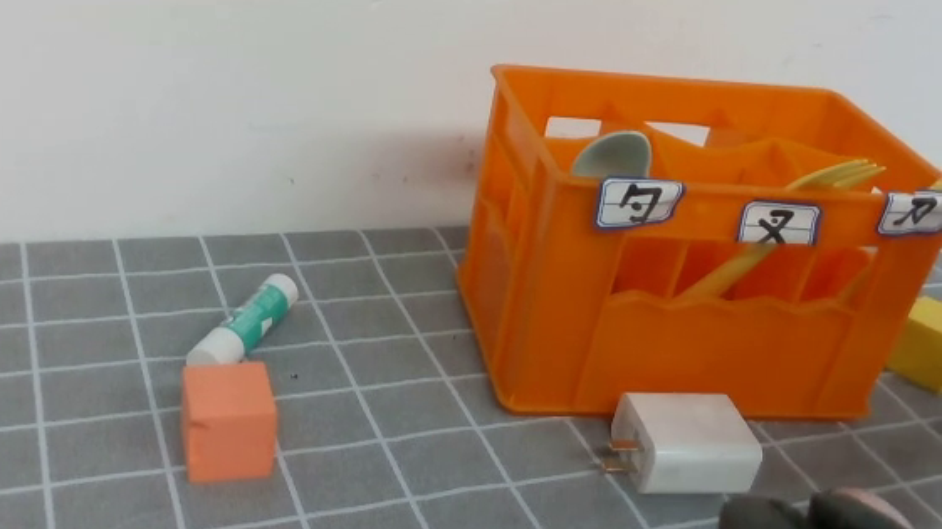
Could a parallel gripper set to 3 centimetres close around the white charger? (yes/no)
No
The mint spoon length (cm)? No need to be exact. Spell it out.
Three centimetres
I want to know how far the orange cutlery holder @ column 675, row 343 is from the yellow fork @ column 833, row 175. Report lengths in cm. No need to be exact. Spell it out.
Ten centimetres
